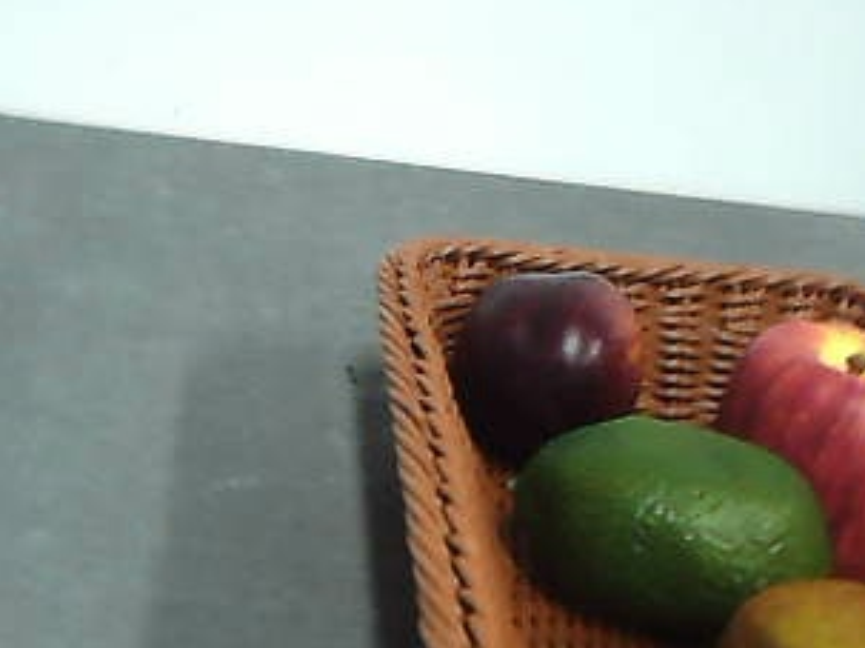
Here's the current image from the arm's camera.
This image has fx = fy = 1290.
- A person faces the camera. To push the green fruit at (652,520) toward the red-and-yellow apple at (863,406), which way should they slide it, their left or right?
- Left
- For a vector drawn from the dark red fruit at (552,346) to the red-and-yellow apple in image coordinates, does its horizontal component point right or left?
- Right
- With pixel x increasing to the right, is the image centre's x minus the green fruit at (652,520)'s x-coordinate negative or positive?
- Negative
